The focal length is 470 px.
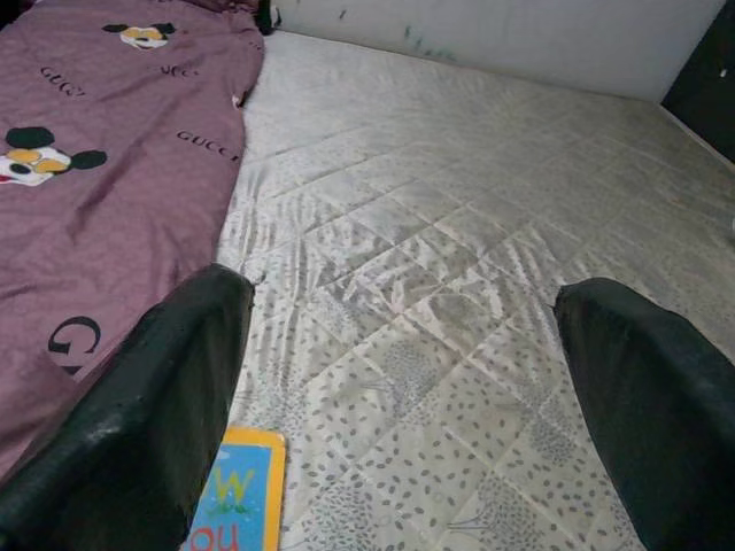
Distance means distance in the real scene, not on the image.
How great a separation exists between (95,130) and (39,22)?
16.11 inches

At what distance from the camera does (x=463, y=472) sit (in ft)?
1.489

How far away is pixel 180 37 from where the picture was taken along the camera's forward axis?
99.2 cm

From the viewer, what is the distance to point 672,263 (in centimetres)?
81.1

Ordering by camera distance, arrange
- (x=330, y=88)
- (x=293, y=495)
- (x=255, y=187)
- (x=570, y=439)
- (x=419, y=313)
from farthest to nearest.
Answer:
(x=330, y=88) > (x=255, y=187) > (x=419, y=313) > (x=570, y=439) > (x=293, y=495)

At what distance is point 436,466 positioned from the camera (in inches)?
17.86

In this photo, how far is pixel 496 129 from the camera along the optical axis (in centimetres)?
107.0

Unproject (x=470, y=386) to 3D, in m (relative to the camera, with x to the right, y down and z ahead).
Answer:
(0.116, 0.129, 0.530)

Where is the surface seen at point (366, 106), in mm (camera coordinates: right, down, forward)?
(0, -357, 1011)

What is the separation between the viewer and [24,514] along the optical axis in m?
0.049

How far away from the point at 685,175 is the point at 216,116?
1057mm

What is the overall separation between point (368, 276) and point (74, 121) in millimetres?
512

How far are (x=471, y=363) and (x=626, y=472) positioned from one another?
49.0 cm

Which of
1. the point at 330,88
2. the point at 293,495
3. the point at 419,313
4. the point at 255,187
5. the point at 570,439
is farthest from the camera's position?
the point at 330,88

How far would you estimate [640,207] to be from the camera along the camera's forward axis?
3.084 feet

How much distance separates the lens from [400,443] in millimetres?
463

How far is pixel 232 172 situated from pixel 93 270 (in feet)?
0.902

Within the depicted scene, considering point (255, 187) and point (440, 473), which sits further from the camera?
point (255, 187)

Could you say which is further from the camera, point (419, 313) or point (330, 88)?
point (330, 88)

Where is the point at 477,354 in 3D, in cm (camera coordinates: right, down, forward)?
(13.3, 9.9, 56.7)

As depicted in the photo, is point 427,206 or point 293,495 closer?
point 293,495

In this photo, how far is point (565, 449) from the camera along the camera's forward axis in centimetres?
49.6

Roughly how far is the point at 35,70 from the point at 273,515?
0.828 m
